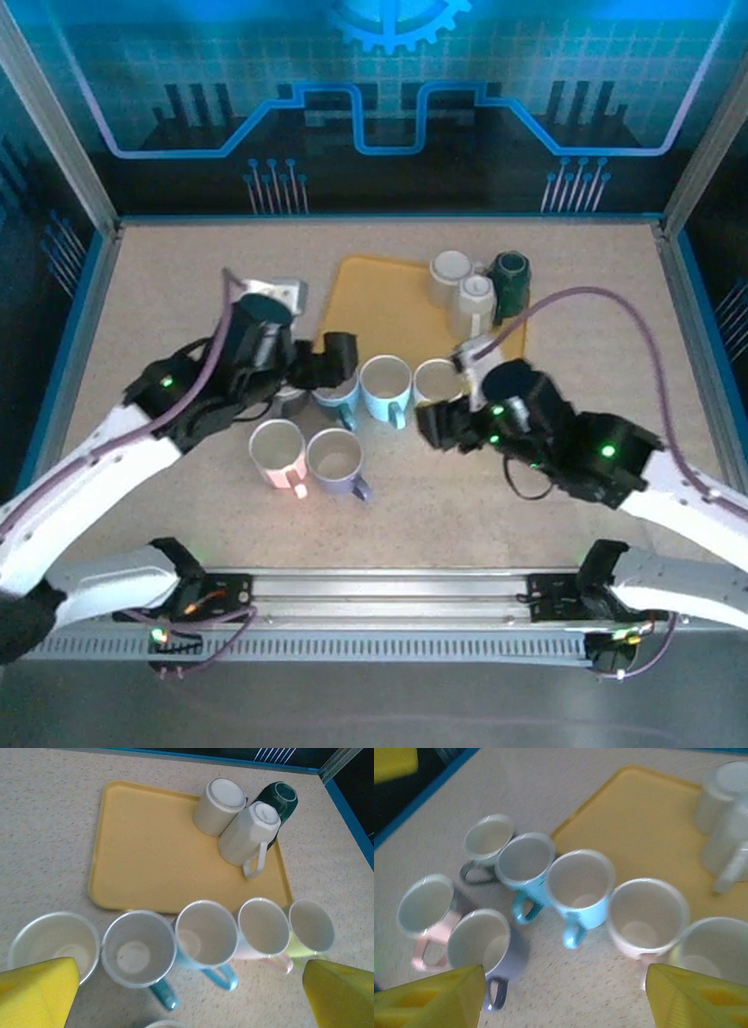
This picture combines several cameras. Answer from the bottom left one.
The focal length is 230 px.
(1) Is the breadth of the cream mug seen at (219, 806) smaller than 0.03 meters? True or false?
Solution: false
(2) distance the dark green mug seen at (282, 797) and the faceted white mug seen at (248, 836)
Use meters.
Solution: ~0.105 meters
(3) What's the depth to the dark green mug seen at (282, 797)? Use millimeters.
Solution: It's roughly 411 millimeters from the lens.
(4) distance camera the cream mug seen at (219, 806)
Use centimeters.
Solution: I'd say 40.4 centimeters.
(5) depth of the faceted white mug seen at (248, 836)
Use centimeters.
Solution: The depth is 38.5 centimeters.
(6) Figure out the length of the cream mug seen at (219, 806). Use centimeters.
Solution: My estimate is 10.7 centimeters.
